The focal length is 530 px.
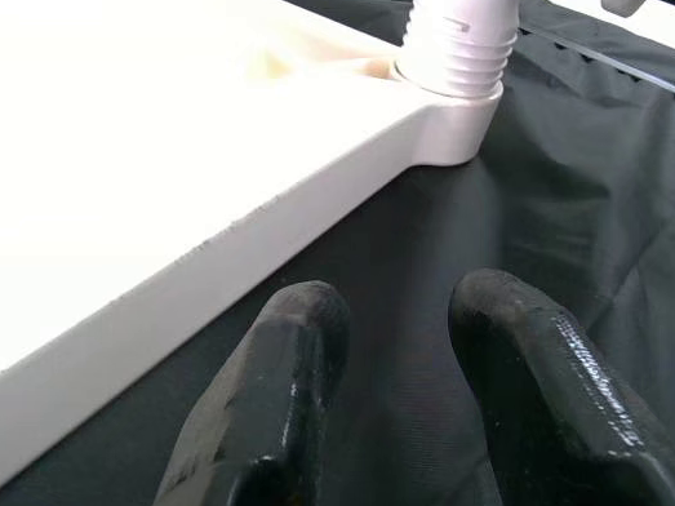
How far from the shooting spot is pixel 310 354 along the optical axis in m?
0.072

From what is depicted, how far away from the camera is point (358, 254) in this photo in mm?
191

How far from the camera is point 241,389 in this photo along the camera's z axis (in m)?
0.066

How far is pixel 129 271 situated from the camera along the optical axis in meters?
0.130

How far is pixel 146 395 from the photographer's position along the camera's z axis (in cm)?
13.4

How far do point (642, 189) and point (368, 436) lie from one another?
216 millimetres

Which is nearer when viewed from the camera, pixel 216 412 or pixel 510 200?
pixel 216 412

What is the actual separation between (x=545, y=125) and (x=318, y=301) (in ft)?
0.871

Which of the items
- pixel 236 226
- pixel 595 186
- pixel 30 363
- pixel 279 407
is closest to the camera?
pixel 279 407

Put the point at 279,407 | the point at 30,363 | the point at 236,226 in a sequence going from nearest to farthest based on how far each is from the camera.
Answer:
the point at 279,407 → the point at 30,363 → the point at 236,226

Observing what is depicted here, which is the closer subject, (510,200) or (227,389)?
(227,389)

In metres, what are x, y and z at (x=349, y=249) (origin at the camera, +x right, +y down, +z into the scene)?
(0.004, -0.001, 0.193)

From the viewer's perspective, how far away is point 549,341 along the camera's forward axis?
6.8 centimetres

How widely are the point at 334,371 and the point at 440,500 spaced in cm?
5.8

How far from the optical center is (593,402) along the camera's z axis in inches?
2.33

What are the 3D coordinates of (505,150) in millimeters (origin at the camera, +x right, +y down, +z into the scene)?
(89, -54, 277)

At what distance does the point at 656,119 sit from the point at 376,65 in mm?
216

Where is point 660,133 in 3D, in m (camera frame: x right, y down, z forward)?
(0.204, -0.075, 0.326)

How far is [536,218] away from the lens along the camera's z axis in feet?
0.761

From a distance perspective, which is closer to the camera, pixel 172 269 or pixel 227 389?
pixel 227 389

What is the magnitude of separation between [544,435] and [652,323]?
0.156 m

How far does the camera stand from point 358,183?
0.198m
